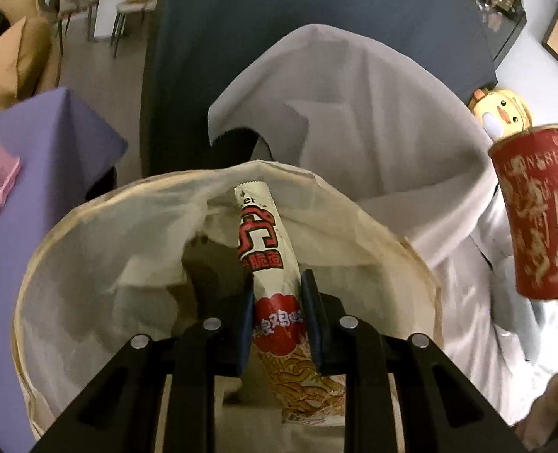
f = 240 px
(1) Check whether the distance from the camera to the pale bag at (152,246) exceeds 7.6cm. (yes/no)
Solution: Yes
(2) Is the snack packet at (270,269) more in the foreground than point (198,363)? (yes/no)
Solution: No
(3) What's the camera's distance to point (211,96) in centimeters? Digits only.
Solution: 25.2
